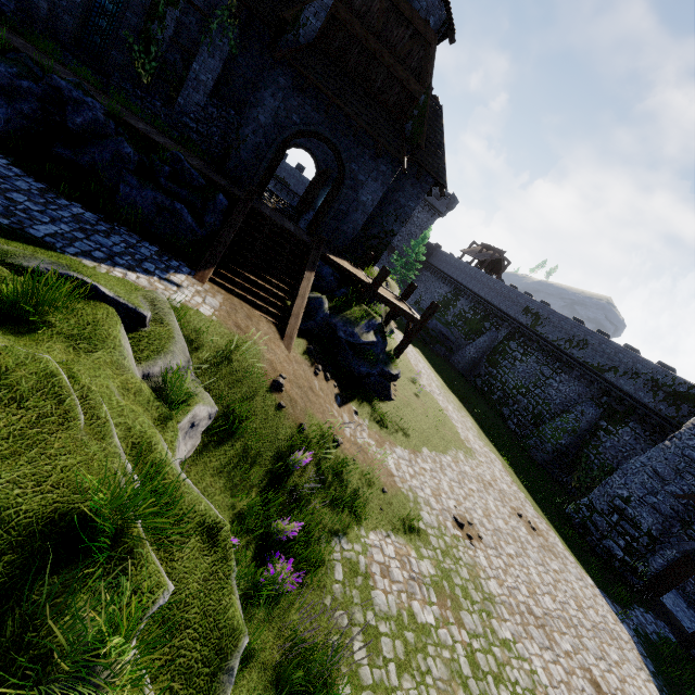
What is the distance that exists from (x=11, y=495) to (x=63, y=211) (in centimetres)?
807

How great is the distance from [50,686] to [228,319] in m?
7.63

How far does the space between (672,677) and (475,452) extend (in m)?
10.1

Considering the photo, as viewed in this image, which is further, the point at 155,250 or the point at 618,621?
the point at 618,621

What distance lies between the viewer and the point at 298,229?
15.2 m

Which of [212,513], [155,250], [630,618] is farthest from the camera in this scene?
[630,618]

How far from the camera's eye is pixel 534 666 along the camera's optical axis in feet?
27.8

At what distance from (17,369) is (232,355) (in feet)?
16.5

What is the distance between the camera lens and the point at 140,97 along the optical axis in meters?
14.9

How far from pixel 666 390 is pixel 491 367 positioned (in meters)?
14.6

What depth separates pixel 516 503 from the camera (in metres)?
16.2

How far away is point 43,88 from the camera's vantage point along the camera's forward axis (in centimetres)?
924

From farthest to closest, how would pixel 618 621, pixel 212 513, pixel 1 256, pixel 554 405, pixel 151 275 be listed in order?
pixel 554 405 > pixel 618 621 > pixel 151 275 > pixel 1 256 > pixel 212 513

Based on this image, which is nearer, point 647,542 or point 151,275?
point 151,275

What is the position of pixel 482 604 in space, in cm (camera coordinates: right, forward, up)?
(356, 914, -676)

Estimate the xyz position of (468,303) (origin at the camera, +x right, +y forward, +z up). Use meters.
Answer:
(15.21, 43.66, 5.53)

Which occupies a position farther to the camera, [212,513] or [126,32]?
[126,32]

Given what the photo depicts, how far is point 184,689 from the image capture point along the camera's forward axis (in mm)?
3367

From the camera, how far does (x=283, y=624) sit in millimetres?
5695

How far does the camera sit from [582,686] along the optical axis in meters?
8.90

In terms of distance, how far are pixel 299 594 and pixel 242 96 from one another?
61.7 ft

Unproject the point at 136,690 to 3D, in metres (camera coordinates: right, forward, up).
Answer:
(-1.55, 2.54, -2.51)

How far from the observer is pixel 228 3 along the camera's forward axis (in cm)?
1404
